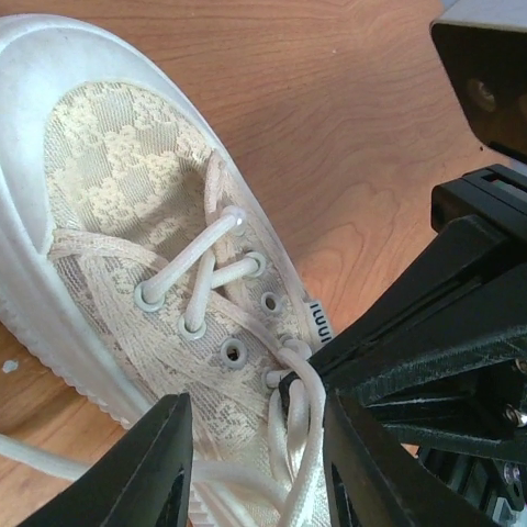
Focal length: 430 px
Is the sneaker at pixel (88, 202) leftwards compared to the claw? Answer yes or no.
yes

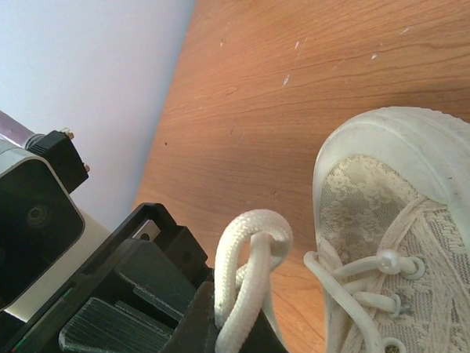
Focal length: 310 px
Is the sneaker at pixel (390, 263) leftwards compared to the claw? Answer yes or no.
no

